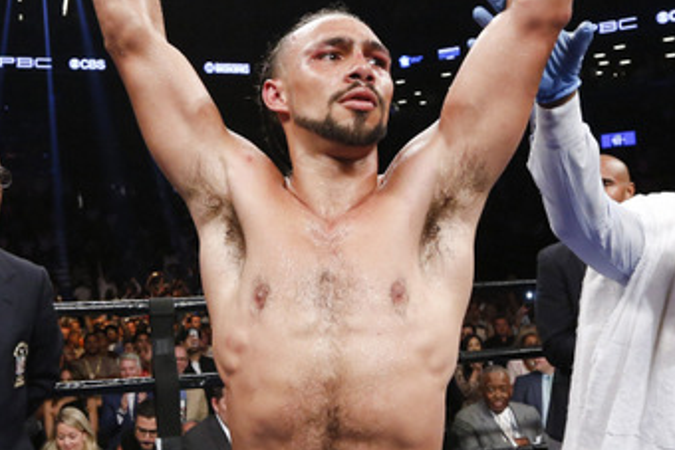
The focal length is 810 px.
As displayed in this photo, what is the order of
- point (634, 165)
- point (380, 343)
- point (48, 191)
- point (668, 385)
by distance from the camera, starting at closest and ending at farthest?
point (380, 343), point (668, 385), point (48, 191), point (634, 165)

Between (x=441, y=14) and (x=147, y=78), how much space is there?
20.4m

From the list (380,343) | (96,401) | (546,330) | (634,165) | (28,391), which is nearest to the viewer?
(380,343)

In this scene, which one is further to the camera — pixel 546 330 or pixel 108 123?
pixel 108 123

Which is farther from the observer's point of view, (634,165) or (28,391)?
(634,165)

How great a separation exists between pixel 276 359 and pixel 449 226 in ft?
1.29

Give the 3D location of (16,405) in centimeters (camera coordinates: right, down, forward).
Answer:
(-91, 51, 230)

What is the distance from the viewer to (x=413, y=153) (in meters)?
1.57

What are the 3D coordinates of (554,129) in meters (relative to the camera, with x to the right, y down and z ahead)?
(0.48, -0.21, 1.81)

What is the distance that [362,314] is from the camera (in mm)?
1412

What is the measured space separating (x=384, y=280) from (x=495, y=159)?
0.30 metres

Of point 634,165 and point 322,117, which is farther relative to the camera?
point 634,165

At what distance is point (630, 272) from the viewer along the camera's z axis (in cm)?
209

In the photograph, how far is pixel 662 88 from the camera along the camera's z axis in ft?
64.3

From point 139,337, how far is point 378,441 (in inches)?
288

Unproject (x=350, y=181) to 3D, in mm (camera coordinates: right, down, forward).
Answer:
(23, -87, 1565)

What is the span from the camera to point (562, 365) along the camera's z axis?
10.6 feet

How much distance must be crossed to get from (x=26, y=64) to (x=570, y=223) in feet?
61.3

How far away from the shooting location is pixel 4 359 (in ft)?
7.47

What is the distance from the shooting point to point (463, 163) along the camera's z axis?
4.92ft

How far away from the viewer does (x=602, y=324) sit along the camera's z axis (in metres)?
2.15

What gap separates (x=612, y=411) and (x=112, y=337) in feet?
22.9

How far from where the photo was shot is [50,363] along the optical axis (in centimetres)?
247
